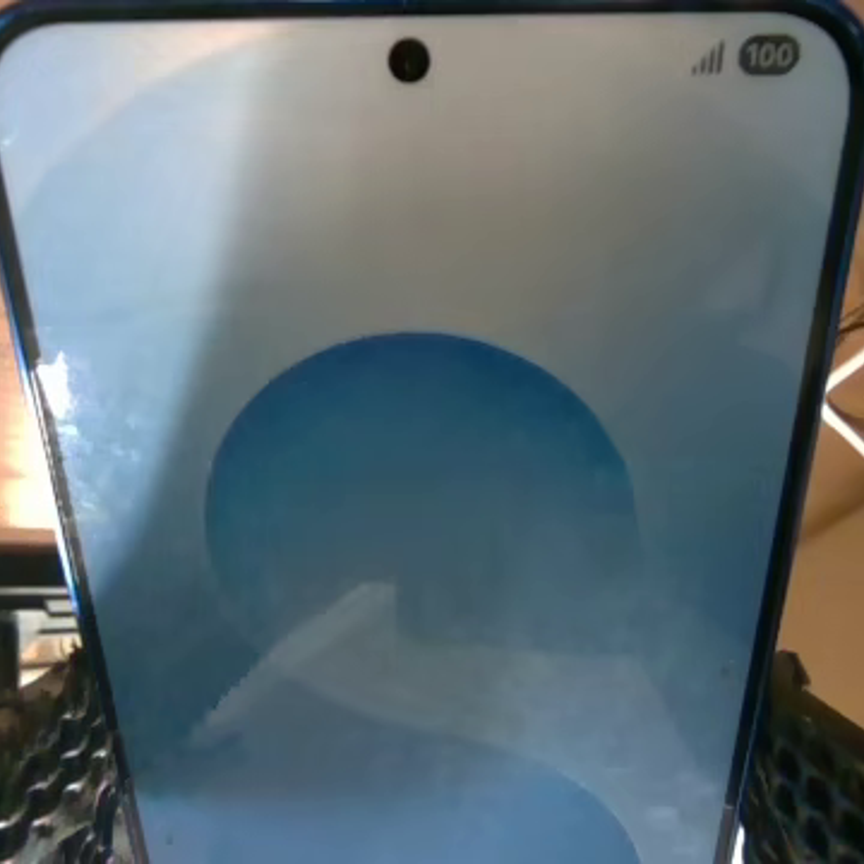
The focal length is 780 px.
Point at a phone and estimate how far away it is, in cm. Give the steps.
Position in the image: (423, 243)
Edge pixels: (44, 433), (814, 433)
Size in pixels = 814 − 44 = 770 px
Physical size ≈ 7.6 cm
Distance = focal length × physical size ÷ size in pixels = 780 × 7.6 ÷ 770 = 7.7 cm
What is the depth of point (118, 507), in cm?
8.0
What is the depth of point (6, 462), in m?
0.331
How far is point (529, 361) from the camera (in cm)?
7.4
